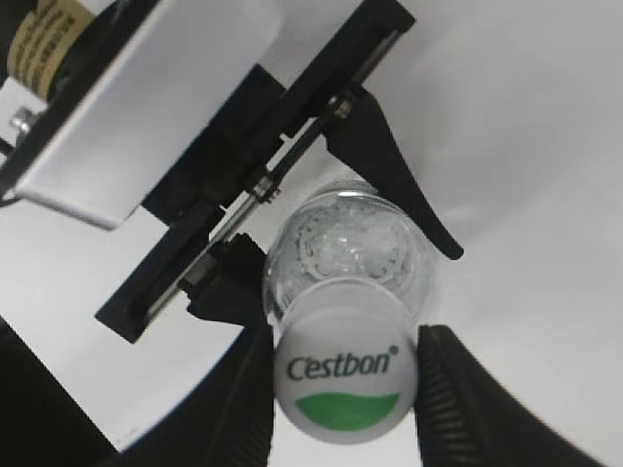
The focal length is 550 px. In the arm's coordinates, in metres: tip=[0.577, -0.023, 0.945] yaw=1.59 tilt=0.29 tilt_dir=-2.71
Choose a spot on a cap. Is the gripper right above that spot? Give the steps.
Cap: at (345, 377)
Spot straight below the gripper: (347, 367)
Offset right in the image ≈ 0.000 m
Offset up in the image ≈ 0.001 m
Image right, in the arm's axes = (cos(yaw), sin(yaw)) = (cos(1.59), sin(1.59)) = (-0.019, 1.000)
Image up, in the arm's axes = (-sin(yaw), cos(yaw)) = (-1.000, -0.019)
Move = offset right × image right + offset up × image up = 0.000 × (-0.019, 1.000) + 0.001 × (-1.000, -0.019) = (-0.001, 0.000) m
Goal = tip + move = (0.577, -0.023) + (-0.001, 0.000) = (0.576, -0.023) m
Length of the move = √((-0.001)² + 0.000²) = 0.001 m
Lined up (within 0.02 m)? 0.001 < 0.02, so yes
